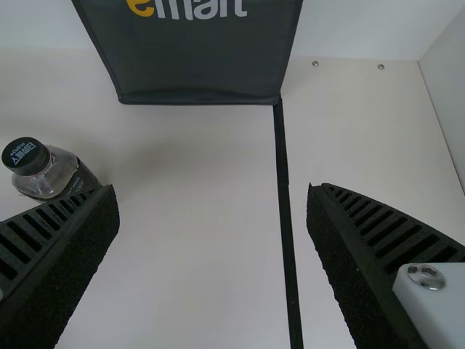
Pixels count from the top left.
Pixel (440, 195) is 0.0 inches above the table.
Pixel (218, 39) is 5.9 inches above the table.
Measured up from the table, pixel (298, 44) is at 1.1 inches.
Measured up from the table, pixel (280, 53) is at 4.7 inches.
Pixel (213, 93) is 1.2 inches above the table.
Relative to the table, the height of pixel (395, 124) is 0.0 inches.
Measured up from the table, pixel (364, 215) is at 13.6 inches.
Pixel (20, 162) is 6.4 inches above the table.
